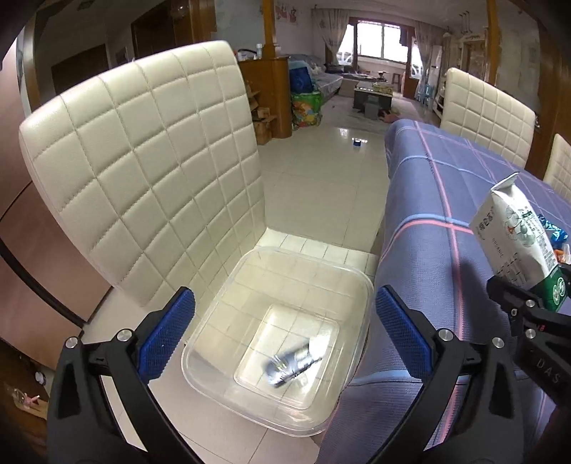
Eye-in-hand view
The spot at pixel <380, 132> lies at roughly 2.342 meters from the camera.
The distance from the camera to the spot at pixel <291, 193> is 1.526 meters.
The spot at pixel <126, 207> is at a depth of 0.228 meters.
The spot at pixel <261, 160> sits 1.881 meters from the camera.
The Euclidean distance from the spot at pixel <226, 336> to the spot at pixel <261, 160> measures 1.691 meters.
The estimated depth of the spot at pixel <230, 253> from the camera is 0.493 meters.
Measured from the camera, the farther of the spot at pixel <409, 386> and the spot at pixel <226, 336> is the spot at pixel <226, 336>.
